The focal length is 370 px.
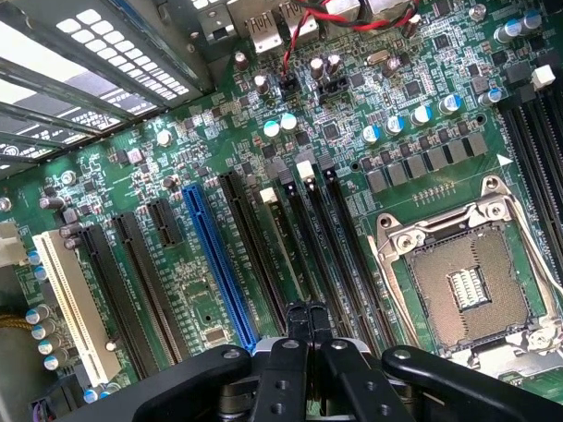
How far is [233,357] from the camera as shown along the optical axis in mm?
98

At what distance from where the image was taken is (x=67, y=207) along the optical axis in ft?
0.651

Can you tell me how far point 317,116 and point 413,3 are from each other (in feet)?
0.232

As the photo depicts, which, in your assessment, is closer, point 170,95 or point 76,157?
point 170,95

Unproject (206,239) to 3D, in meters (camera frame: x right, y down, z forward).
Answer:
(-0.038, 0.015, 0.185)

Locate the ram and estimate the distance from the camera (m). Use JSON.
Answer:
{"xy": [294, 239], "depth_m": 0.190}

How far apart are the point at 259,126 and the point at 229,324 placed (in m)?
0.108

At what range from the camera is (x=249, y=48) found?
0.186 meters

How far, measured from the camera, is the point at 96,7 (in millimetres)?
95

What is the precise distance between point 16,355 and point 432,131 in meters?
0.248

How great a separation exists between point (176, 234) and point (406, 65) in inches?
5.75

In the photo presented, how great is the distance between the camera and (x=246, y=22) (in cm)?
17.1

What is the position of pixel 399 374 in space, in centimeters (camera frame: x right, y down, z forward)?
(3.1, 4.4, 9.6)

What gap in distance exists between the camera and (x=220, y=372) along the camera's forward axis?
3.64 inches

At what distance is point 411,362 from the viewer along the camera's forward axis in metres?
0.097

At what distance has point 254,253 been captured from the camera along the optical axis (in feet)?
0.622
